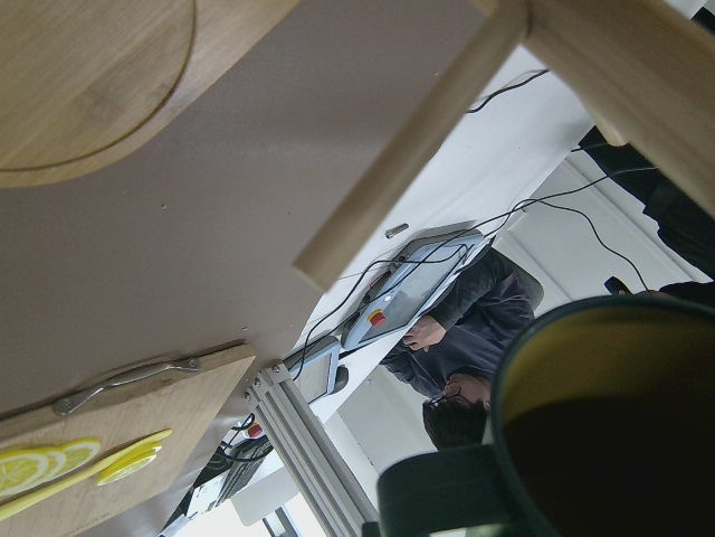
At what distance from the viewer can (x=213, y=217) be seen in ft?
1.067

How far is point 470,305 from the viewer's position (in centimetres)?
139.9

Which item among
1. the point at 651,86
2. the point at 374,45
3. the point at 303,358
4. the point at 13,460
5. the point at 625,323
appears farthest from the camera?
the point at 303,358

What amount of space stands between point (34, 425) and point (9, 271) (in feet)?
0.528

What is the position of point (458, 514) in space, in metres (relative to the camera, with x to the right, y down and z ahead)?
(0.022, 0.052, 0.112)

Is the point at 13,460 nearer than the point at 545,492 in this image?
No

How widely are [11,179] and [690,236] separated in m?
1.275

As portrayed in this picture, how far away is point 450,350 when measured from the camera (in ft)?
5.153

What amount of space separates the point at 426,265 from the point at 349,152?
1.925 feet

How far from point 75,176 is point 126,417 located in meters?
0.275

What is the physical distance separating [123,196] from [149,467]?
16.38 inches

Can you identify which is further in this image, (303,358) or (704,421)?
(303,358)

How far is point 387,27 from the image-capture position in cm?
28.6

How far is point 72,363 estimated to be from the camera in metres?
0.357

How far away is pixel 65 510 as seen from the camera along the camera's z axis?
0.527 m

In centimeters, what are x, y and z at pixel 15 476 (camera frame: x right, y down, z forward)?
(-25.1, 15.0, 37.8)

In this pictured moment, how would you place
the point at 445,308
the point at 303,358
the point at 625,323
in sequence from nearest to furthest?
1. the point at 625,323
2. the point at 303,358
3. the point at 445,308

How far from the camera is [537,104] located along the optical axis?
0.749m

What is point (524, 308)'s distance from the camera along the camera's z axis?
153.3 centimetres

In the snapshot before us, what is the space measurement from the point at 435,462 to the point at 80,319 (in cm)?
28.1

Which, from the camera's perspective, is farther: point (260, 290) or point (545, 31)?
point (260, 290)

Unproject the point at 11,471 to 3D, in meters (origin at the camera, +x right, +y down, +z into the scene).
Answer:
(-0.248, 0.143, 0.370)

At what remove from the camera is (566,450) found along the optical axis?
16.6 cm
